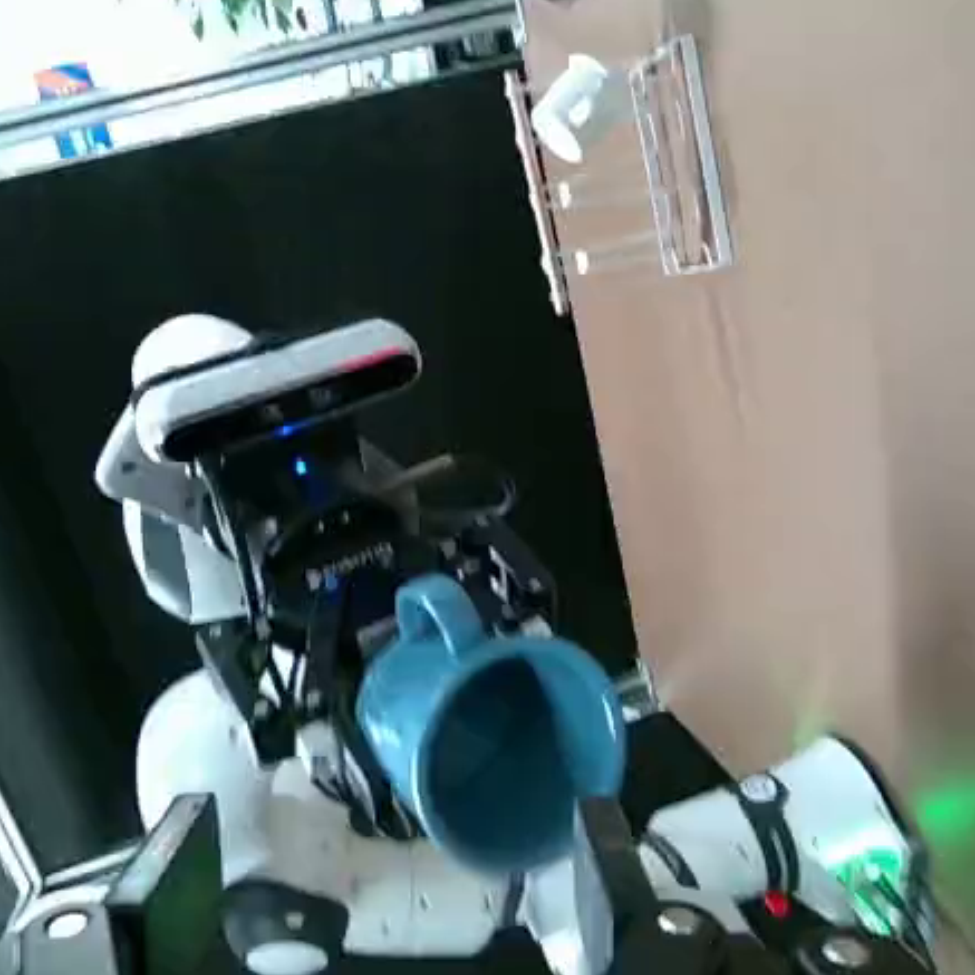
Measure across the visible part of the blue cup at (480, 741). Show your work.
Actual size: about 5.6 cm
Endpoints: (430, 836), (536, 639)
Size in pixels = sqrt((536 - 430)^2 + (836 - 639)^2) = 224 px
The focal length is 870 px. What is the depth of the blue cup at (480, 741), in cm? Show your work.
Distance from the camera = focal length * actual size / size in pixels = 870 * 5.6 / 224 = 21.8 cm
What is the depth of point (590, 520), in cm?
162.1
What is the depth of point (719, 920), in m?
0.10
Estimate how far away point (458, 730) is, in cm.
24.0
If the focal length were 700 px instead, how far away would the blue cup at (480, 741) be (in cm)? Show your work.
Distance from the camera = focal length * actual size / size in pixels = 700 * 5.6 / 224 = 17.5 cm
